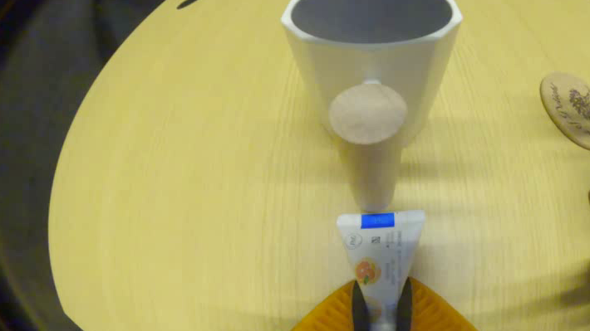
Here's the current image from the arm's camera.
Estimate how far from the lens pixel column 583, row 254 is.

roughly 0.094 m

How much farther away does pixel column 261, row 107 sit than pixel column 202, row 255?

roughly 0.035 m

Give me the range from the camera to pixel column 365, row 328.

roughly 0.084 m

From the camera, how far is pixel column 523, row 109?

roughly 0.152 m

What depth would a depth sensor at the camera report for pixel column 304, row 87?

roughly 0.216 m

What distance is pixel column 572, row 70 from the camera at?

roughly 0.145 m

